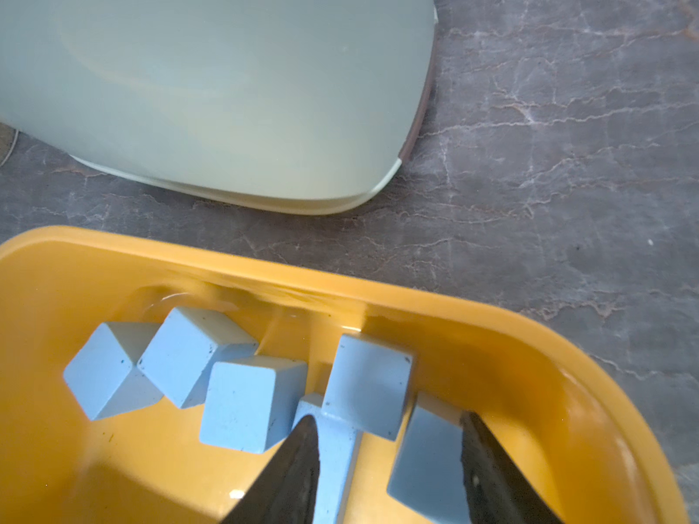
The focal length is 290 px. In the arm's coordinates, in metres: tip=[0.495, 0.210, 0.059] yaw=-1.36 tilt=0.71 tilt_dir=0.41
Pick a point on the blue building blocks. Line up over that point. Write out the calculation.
Blue building blocks: at (427, 454)
Where the gripper would land: (396, 417)
Offset right in the image: about 0.011 m
Offset up in the image: about -0.011 m
Image right, in the arm's axes = (cos(yaw), sin(yaw)) = (cos(-1.36), sin(-1.36)) = (0.209, -0.978)
Image up, in the arm's axes = (-sin(yaw), cos(yaw)) = (0.978, 0.209)
Move = offset right * image right + offset up * image up = 0.011 * (0.209, -0.978) + (-0.011) * (0.978, 0.209) = (-0.008, -0.013) m
Goal = tip + move = (0.495, 0.210) + (-0.008, -0.013) = (0.487, 0.197) m
Length of the move = sqrt((-0.008)^2 + (-0.013)^2) = 0.015 m
Already lined up (within 0.02 m)? 0.015 < 0.02, so yes
